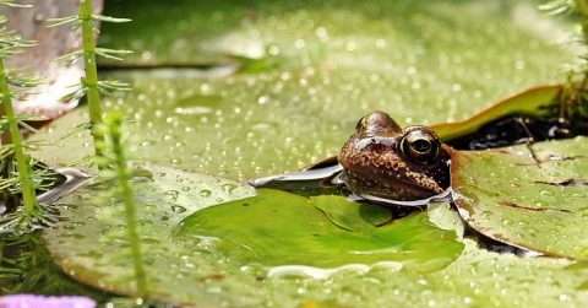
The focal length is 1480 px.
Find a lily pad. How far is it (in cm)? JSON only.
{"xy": [320, 233], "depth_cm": 30.8}
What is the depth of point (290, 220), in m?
0.31
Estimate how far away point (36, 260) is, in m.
0.30
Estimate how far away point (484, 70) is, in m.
0.42
